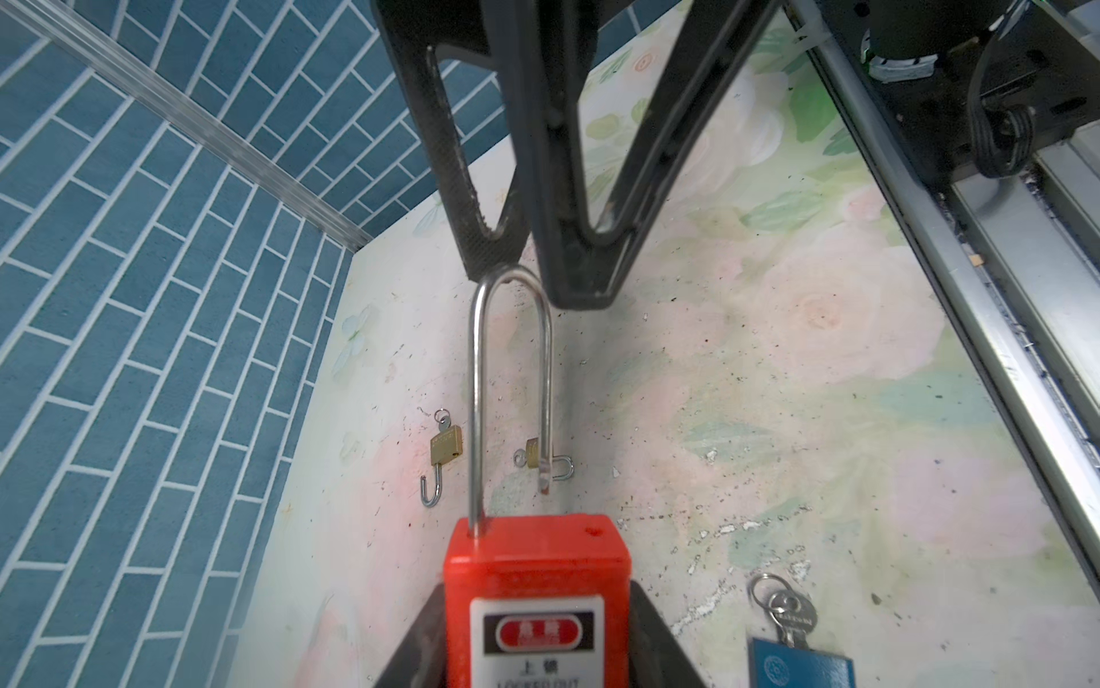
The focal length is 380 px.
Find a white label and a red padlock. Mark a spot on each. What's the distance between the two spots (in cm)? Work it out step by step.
White label: pixel (536, 638), depth ≈ 7.7 cm
Red padlock: pixel (536, 574), depth ≈ 7.7 cm
Gap across the image ≈ 1.2 cm
Depth gap = 7.7 - 7.7 = 0.0 cm
Straight-line distance = √(gap across the image² + depth gap²) = √(1.2² + 0.0²) = 1.2 cm
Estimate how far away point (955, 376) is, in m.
0.183
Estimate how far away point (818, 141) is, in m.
0.269
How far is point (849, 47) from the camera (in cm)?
27.5
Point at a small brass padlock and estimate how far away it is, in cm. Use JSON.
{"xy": [448, 440], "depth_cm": 37.0}
